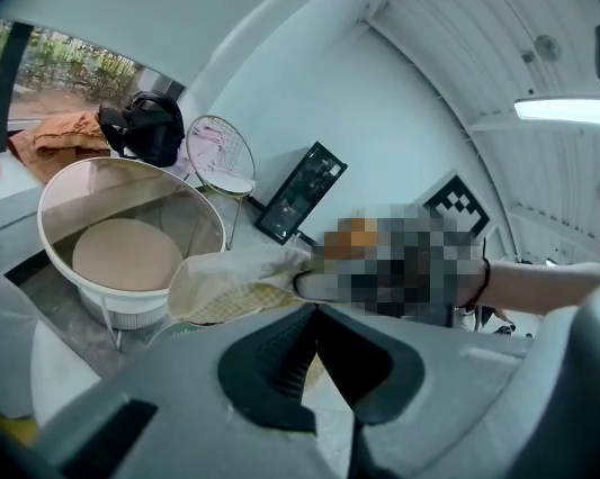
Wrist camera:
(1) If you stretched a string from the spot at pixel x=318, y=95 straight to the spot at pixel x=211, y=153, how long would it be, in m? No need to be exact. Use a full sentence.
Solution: The distance separating the spot at pixel x=318, y=95 and the spot at pixel x=211, y=153 is roughly 1.5 m.
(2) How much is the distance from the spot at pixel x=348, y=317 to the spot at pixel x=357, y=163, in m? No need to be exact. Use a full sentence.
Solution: In the real scene, the spot at pixel x=348, y=317 and the spot at pixel x=357, y=163 are separated by 2.1 m, point to point.
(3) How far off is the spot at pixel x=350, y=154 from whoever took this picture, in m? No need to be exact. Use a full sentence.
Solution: The picture puts the spot at pixel x=350, y=154 at a depth of 1.8 m.
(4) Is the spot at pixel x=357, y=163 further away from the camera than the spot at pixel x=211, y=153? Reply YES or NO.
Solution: YES
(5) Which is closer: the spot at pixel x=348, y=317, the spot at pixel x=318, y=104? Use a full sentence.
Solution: In the depth comparison of the spot at pixel x=348, y=317 and the spot at pixel x=318, y=104, the closer one is the spot at pixel x=348, y=317.
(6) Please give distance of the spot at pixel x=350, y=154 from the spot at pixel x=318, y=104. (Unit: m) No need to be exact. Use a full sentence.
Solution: The 3D distance between the spot at pixel x=350, y=154 and the spot at pixel x=318, y=104 comes to 0.7 m.
